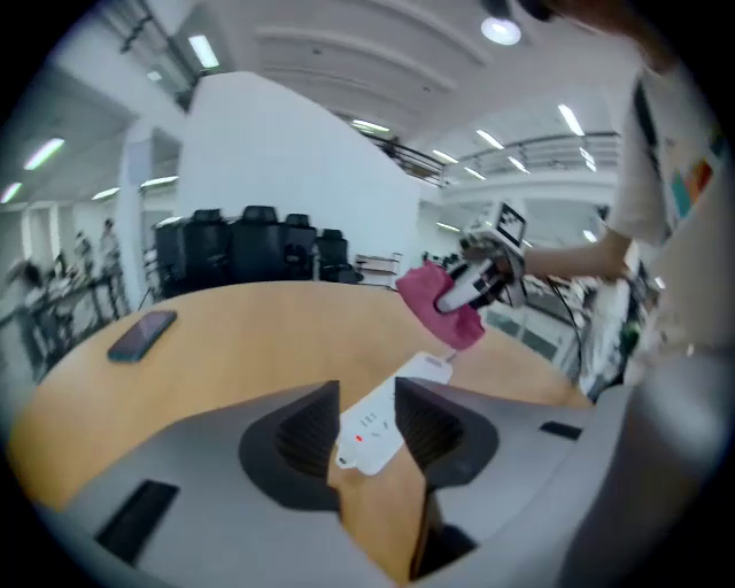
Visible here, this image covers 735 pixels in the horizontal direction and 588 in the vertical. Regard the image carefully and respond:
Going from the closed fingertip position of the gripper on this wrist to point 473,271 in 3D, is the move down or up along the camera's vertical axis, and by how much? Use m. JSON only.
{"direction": "up", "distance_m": 0.084}

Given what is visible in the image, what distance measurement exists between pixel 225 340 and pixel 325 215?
2.58 metres

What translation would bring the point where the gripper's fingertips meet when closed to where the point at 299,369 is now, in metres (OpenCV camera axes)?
(-0.105, 0.054, 0.114)

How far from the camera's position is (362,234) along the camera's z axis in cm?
278.6

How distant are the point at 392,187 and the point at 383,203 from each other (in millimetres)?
358

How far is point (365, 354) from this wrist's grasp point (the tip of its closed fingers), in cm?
18.1

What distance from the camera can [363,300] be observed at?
1.738 ft

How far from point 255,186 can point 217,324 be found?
2.57 m

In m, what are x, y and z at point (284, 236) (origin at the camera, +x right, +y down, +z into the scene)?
(-0.773, -0.530, 1.469)

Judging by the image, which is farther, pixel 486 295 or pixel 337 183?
pixel 337 183

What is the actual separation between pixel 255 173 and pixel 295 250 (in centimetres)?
133.4

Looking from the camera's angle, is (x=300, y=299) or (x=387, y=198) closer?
(x=300, y=299)

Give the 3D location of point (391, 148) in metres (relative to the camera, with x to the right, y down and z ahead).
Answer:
(0.617, -3.893, 3.847)

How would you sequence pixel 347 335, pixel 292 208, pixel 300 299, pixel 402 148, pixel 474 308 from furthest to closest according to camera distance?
1. pixel 402 148
2. pixel 292 208
3. pixel 300 299
4. pixel 347 335
5. pixel 474 308

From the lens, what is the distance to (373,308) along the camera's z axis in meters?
0.48

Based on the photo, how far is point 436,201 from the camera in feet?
15.54

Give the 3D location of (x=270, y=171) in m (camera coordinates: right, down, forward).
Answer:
(-1.352, -1.690, 1.927)

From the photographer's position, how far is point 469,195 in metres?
3.77

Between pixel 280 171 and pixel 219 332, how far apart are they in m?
2.66

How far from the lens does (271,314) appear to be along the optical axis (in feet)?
1.16

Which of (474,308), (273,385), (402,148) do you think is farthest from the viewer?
(402,148)

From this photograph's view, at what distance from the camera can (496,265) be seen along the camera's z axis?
0.702 ft

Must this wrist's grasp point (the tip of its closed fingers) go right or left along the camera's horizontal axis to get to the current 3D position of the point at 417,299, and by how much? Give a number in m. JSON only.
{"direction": "right", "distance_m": 0.064}

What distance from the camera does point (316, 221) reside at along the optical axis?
7.966 ft

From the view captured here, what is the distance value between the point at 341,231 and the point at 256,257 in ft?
5.04

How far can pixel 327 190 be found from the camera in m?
2.34

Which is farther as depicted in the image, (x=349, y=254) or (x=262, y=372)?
(x=349, y=254)
